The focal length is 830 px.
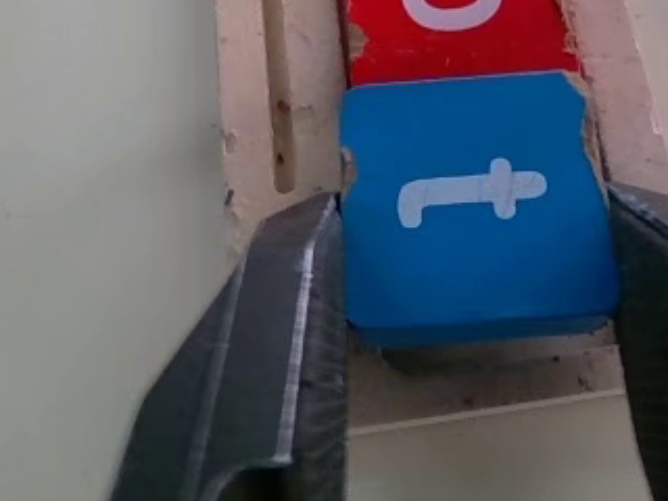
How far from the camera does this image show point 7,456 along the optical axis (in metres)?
0.11

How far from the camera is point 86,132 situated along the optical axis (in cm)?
12.5

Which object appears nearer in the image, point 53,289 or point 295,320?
point 295,320

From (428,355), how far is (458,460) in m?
0.01

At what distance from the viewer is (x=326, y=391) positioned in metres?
0.07

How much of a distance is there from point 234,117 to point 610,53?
0.176ft

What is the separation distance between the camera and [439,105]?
9.6cm

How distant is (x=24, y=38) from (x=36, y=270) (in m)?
0.04

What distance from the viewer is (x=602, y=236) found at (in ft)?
0.28

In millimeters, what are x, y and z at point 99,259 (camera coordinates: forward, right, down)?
(118, -33, 1)

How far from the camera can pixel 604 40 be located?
0.11 metres

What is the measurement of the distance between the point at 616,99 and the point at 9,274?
88mm

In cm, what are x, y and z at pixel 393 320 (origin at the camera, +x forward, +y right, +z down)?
(8.7, 0.6, 0.7)

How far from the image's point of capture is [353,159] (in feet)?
0.31

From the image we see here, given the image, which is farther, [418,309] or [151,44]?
[151,44]

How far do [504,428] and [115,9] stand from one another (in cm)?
8.7

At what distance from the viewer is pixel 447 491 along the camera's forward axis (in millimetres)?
99

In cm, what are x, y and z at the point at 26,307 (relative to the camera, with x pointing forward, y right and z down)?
(11.8, -4.2, 0.8)

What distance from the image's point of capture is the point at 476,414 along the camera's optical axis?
10.1 cm

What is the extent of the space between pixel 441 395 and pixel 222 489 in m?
0.04
